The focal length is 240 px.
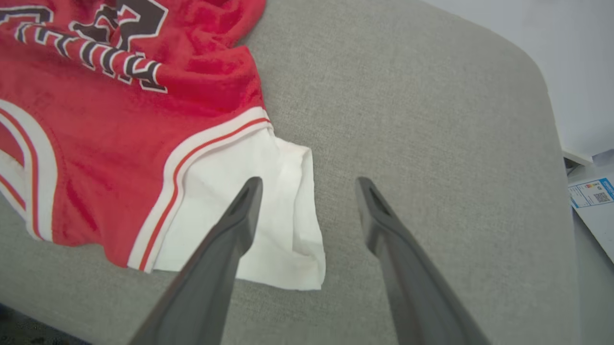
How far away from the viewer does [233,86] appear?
184mm

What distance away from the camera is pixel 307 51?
243mm

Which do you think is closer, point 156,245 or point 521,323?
point 156,245

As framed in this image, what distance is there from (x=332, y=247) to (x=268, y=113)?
127 mm

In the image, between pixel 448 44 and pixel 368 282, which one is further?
pixel 448 44

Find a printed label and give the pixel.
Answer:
[592,191]

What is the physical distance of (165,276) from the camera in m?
0.167

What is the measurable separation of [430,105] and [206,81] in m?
0.224

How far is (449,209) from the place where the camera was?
214 mm

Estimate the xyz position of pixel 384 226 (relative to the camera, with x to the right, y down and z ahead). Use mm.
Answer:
(27, 19, 81)

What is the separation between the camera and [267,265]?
176 millimetres

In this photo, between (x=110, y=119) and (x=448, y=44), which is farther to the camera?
(x=448, y=44)

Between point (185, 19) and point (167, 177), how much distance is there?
0.146 meters

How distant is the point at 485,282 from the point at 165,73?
0.313 meters

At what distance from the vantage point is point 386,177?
212mm

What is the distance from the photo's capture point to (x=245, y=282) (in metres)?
0.172

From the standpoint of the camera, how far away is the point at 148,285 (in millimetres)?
164

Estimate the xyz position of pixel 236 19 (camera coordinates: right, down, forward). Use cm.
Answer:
(-6.9, -15.0, 22.9)
